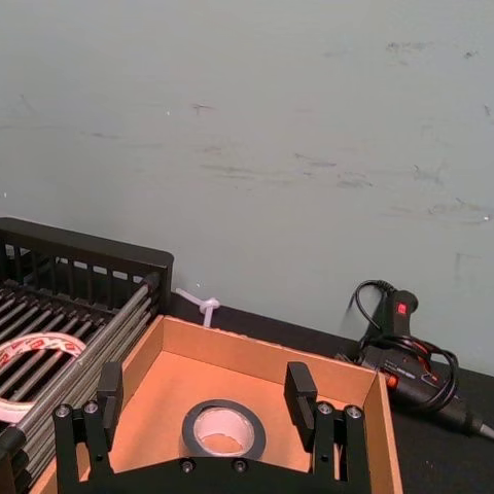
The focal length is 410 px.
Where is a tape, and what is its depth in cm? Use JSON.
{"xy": [214, 417], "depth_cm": 30.7}
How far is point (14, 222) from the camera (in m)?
0.45
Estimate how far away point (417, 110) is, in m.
0.35
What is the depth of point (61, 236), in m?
0.43
